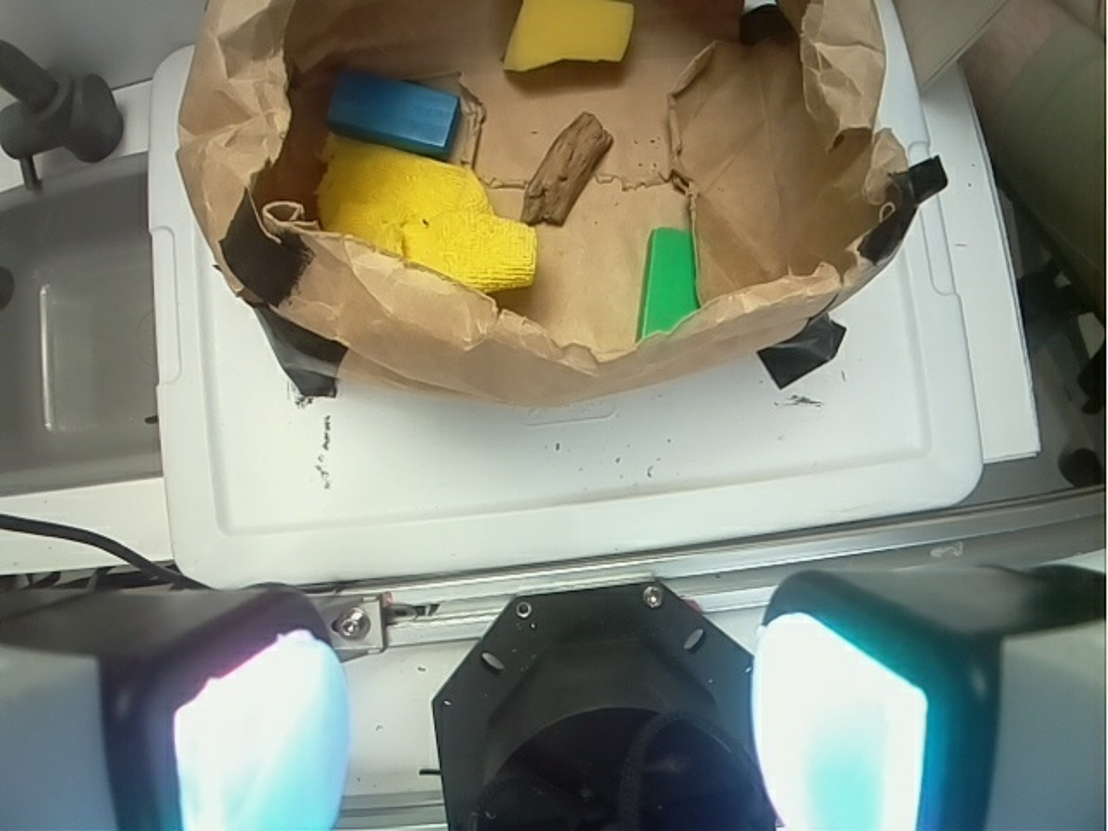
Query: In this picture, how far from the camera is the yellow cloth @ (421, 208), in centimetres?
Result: 27 centimetres
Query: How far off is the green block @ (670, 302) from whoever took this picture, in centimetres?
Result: 27 centimetres
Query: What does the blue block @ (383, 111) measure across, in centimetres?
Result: 3 centimetres
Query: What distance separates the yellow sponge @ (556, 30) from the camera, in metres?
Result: 0.26 metres
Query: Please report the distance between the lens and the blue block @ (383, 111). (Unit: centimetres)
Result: 28 centimetres
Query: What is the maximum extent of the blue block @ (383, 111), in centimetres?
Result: 7 centimetres
